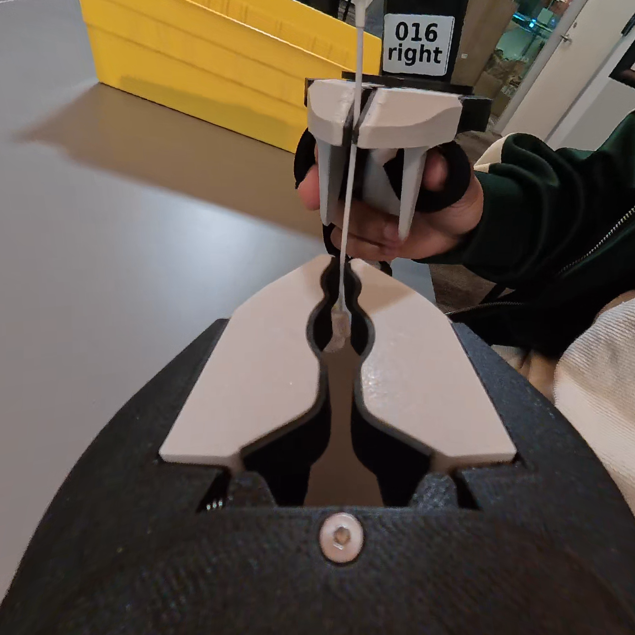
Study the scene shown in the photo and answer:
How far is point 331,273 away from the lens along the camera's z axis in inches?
4.52

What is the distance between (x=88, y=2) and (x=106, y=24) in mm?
18

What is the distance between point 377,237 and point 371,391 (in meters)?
0.144

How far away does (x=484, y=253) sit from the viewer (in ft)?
0.914

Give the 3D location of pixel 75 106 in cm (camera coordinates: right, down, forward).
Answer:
(-21.1, -18.9, 33.1)

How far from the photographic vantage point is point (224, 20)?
0.985 feet

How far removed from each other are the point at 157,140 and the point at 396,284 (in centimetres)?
32.1

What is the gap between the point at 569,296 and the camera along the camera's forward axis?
28.5cm

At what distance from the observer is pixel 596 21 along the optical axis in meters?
2.467

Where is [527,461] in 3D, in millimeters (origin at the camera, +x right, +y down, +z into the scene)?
(37, 24, 63)

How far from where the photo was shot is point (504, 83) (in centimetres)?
359.9

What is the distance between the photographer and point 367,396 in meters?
0.076

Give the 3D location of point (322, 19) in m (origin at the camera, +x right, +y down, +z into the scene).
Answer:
(0.010, -0.389, 0.447)

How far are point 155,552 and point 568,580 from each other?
0.053m

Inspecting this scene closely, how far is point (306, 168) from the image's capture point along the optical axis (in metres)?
0.188

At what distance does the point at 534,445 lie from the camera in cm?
6.4
